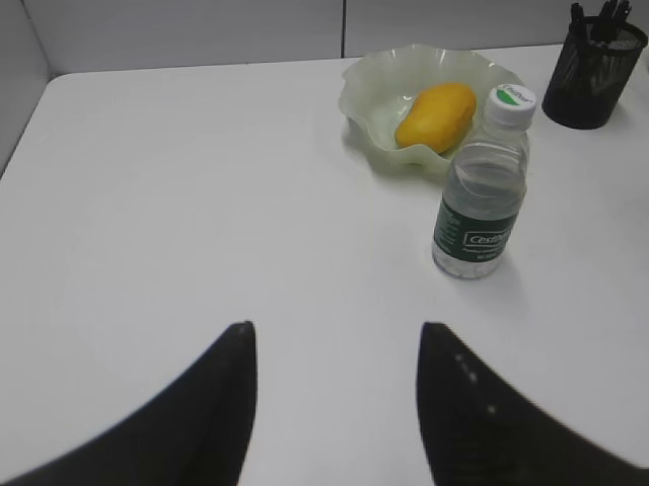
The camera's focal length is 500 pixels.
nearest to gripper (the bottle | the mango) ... the bottle
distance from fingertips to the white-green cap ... 256 mm
